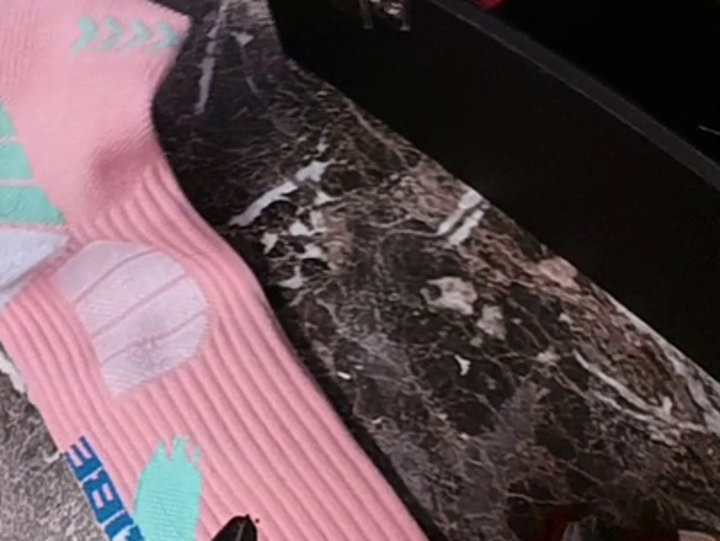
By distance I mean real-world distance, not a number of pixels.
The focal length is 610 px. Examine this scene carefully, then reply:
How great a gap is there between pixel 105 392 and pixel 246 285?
0.055 m

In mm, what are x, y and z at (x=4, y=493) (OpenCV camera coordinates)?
(-125, 78, 180)

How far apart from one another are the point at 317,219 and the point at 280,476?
3.34 inches

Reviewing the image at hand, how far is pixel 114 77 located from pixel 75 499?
0.132 metres

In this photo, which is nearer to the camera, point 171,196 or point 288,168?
point 171,196

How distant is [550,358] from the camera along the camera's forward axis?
173mm

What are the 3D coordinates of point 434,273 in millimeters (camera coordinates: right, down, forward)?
(23, 1, 190)

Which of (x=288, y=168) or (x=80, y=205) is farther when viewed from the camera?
(x=288, y=168)

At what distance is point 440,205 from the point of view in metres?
0.199

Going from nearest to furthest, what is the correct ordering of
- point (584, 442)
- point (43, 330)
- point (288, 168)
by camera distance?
point (584, 442) < point (43, 330) < point (288, 168)

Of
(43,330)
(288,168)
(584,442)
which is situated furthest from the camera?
(288,168)

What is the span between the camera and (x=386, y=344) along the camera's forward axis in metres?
0.183

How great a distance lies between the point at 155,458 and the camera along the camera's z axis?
167 millimetres

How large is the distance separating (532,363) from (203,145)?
14.3 centimetres

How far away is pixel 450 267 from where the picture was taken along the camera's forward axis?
0.190 metres

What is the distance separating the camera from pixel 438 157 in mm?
201

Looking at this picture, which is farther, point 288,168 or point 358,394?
point 288,168

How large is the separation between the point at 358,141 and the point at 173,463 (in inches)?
4.91

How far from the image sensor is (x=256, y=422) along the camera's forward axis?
0.169m

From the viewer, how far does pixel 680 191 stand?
11.7 cm

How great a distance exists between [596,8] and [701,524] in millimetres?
168

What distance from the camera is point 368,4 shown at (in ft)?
0.480

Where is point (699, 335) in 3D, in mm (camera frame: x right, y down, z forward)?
(95, 19, 152)
